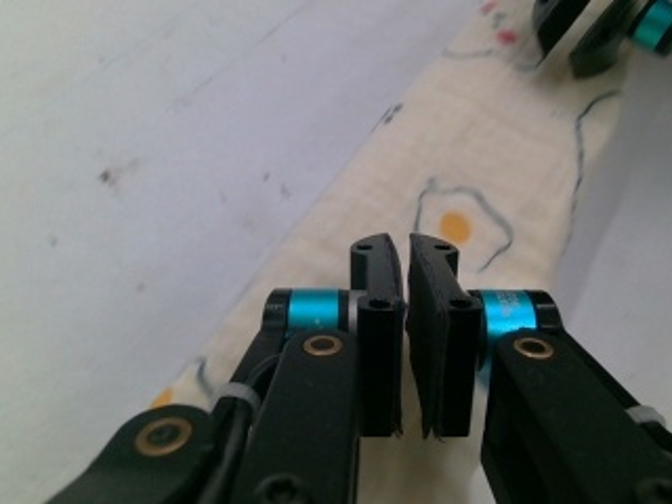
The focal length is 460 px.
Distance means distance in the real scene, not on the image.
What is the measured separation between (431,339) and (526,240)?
81 mm

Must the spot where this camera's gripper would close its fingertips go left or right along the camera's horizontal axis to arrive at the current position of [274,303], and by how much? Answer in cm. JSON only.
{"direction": "left", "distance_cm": 2.6}

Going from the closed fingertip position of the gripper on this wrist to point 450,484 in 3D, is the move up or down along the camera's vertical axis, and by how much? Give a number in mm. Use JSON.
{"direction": "down", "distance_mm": 41}

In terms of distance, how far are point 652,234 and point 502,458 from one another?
0.14 metres

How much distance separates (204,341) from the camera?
13.2 cm

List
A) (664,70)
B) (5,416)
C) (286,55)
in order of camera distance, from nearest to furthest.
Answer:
(5,416), (286,55), (664,70)

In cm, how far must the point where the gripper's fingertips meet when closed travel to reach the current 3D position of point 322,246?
3.4

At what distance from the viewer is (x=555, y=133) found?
168mm

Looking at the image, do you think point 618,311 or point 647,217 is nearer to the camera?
point 618,311

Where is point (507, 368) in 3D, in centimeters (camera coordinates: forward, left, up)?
(6.6, -2.5, -1.7)

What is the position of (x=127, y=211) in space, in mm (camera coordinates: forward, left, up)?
(150, 68, 13)

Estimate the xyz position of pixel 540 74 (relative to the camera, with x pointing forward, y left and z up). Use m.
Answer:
(0.176, -0.081, 0.070)

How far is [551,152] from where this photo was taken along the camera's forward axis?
16.5 cm

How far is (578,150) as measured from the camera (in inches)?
6.59

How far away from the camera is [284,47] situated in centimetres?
19.6

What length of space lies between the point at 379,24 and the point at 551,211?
12.0cm

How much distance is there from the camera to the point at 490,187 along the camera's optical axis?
6.21 inches

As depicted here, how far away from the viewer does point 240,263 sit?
0.475ft

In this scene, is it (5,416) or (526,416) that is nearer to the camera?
(526,416)

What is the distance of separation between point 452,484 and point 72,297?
0.11m

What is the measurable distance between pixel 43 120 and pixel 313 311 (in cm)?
14.1

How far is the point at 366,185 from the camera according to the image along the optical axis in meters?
0.15

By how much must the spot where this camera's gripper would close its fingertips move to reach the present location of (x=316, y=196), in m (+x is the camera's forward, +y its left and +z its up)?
(0.047, 0.021, 0.027)

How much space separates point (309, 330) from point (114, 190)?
0.363 feet

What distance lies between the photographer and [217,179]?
6.29 inches

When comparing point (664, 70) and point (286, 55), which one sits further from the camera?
point (664, 70)

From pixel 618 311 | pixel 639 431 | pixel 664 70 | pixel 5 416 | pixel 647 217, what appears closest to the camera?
pixel 639 431
